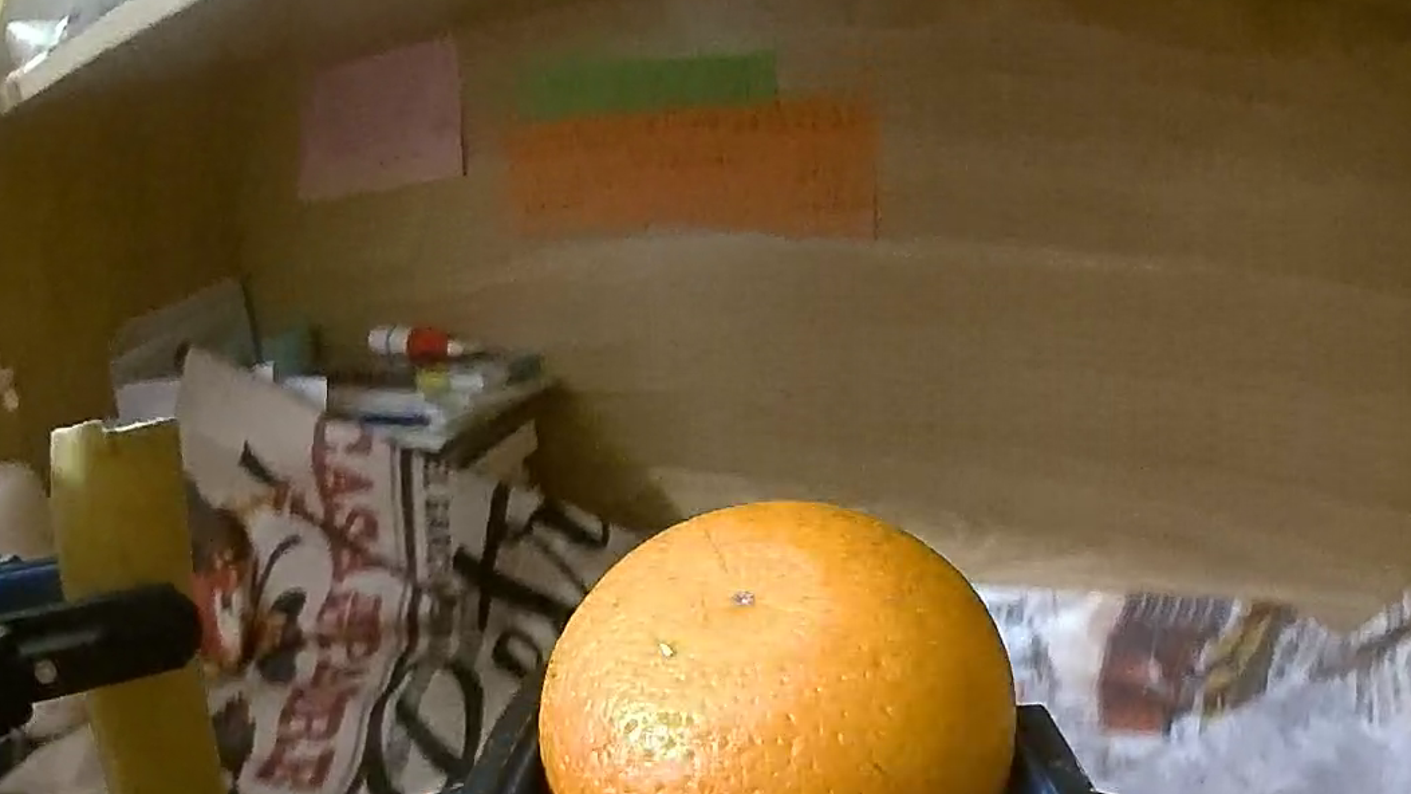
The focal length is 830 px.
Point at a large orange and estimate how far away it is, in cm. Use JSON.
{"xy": [777, 703], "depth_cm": 8.6}
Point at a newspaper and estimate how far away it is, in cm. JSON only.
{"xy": [382, 593], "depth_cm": 40.2}
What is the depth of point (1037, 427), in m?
0.391
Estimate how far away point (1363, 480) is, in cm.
33.9
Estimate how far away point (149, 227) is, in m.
0.419
